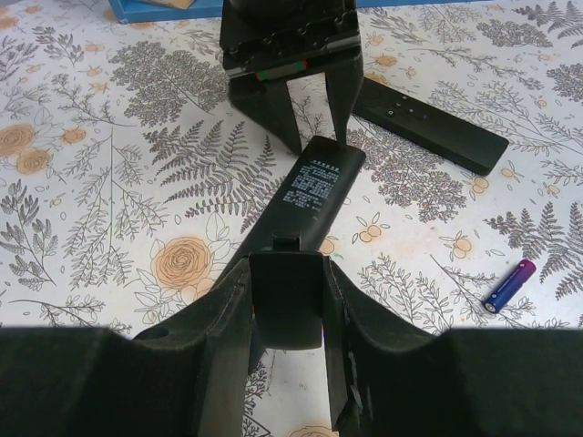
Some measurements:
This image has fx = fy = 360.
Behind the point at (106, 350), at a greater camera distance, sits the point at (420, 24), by 35.0cm.
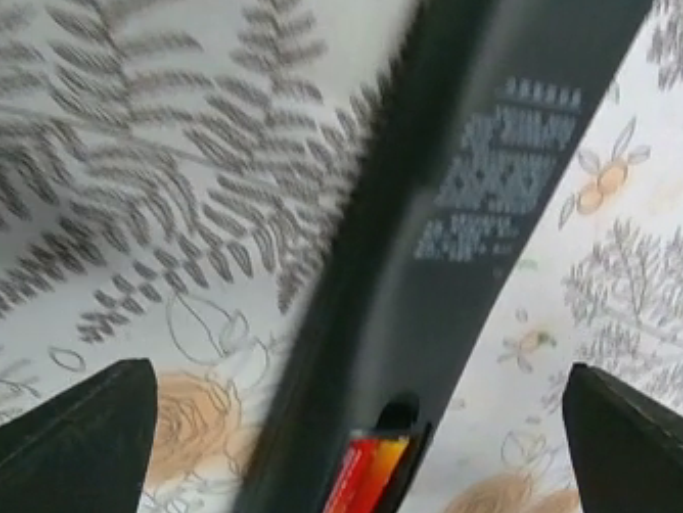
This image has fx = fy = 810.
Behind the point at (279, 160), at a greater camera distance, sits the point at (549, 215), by 4.3cm.
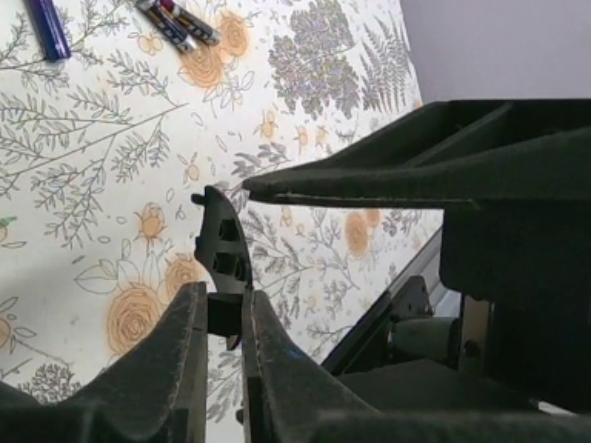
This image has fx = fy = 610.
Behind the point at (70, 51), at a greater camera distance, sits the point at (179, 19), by 7.1cm.
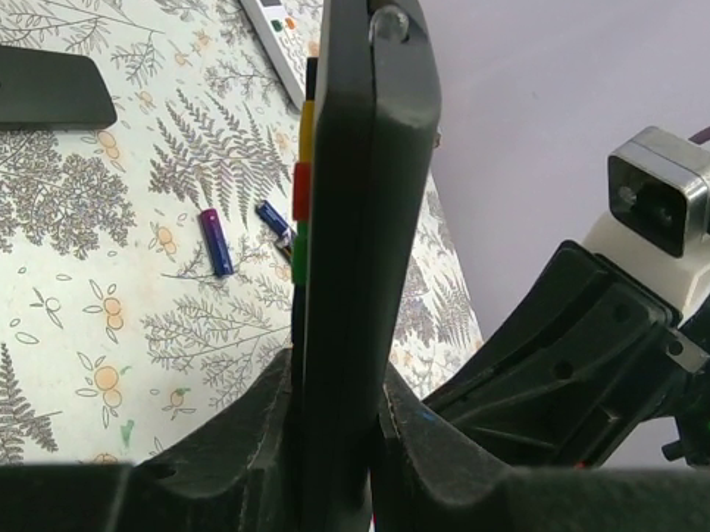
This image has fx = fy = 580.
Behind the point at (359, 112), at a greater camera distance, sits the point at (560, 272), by 20.3cm.
